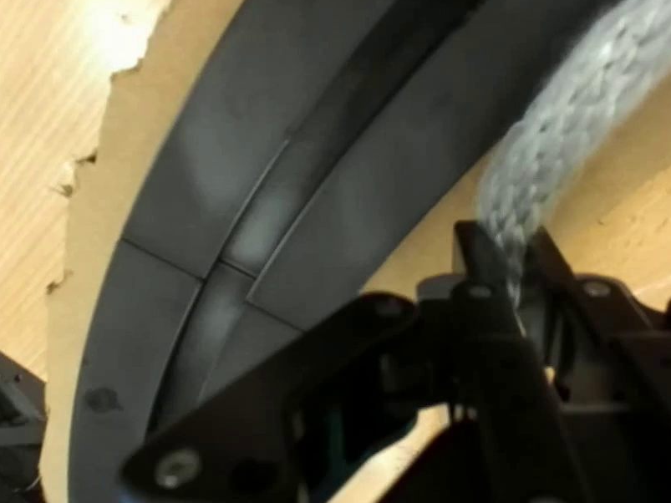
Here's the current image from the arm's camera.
Camera distance of the spot at (439,33), in m? Digits only.
0.132
the depth at the spot at (205,293), in m? Digits only.
0.183
Tell me if the spot at (180,49) is farther away than the spot at (467,19). (Y/N)
Y.
Tell me if the spot at (39,421) is farther away than the spot at (559,190). (Y/N)
Y.
Find the distance between the spot at (647,112) and the camera. Use m. Digits only.
0.147
